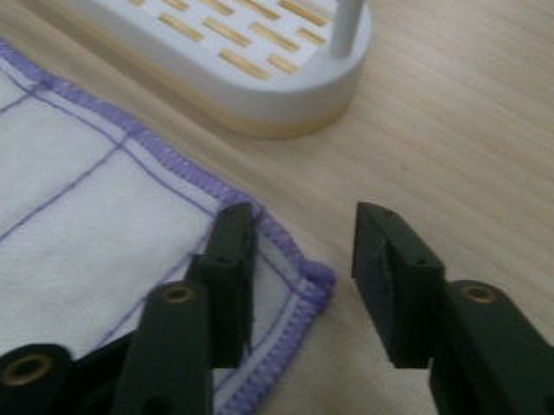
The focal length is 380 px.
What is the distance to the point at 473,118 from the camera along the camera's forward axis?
146mm

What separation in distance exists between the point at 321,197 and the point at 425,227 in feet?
0.118

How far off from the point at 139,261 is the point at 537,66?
17.6cm

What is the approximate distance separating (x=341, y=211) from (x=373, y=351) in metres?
0.045

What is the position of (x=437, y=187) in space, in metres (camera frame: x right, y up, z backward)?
(0.056, 0.007, -0.133)

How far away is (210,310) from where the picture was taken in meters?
0.069

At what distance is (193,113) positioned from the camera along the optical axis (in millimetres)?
142

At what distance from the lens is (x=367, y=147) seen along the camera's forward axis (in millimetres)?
139

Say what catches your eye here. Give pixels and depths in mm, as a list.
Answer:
- white rack [250, 59]: 137 mm

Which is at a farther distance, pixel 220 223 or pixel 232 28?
pixel 232 28

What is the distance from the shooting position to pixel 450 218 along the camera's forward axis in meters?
0.129

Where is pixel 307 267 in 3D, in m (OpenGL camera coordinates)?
(0.009, -0.019, -0.119)

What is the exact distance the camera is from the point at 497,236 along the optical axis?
12.7 centimetres

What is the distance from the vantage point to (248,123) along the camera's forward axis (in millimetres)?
131

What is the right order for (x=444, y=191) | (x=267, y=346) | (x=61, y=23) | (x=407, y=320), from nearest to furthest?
(x=407, y=320) < (x=267, y=346) < (x=444, y=191) < (x=61, y=23)

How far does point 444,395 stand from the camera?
6.8 centimetres

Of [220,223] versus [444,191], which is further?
[444,191]

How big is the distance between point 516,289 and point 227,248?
0.320 feet
